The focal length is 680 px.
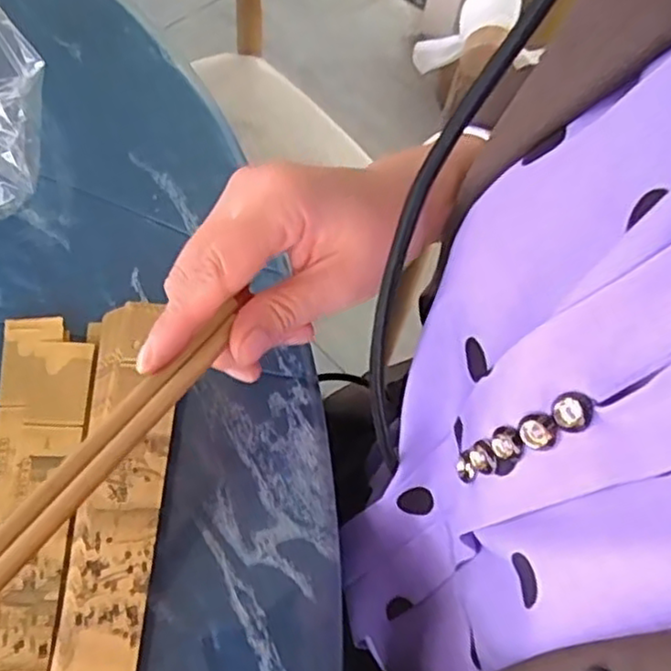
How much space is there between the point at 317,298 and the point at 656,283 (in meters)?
0.110

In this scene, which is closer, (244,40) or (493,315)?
(493,315)

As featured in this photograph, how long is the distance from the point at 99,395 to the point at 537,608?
21.0cm

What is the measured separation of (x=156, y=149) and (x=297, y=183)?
192mm

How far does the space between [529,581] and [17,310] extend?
0.938 ft

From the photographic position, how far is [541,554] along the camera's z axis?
0.711 ft

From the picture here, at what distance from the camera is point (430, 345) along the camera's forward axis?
0.948 feet

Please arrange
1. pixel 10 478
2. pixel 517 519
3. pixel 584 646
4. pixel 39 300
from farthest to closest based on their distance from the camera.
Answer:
pixel 39 300, pixel 10 478, pixel 517 519, pixel 584 646

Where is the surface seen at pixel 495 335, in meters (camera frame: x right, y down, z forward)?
(0.054, 0.001, 0.256)

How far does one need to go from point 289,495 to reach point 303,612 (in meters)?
0.052

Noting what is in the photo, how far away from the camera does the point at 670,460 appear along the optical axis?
200 mm

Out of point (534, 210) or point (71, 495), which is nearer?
point (71, 495)

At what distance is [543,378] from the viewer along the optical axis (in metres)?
0.227

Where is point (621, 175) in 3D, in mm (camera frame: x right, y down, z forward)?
(79, -45, 219)

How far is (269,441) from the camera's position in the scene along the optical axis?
0.330m

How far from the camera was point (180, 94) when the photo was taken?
1.440 feet

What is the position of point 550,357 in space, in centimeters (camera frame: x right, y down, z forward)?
(6.3, 0.8, 22.4)

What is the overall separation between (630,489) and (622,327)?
0.149ft

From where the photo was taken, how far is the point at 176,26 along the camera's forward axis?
1.581 metres

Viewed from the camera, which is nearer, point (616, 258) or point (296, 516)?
point (616, 258)

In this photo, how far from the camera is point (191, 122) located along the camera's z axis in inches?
16.79

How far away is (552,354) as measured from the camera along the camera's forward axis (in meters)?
0.224

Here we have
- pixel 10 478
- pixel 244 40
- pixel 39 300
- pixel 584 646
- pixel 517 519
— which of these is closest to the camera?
pixel 584 646
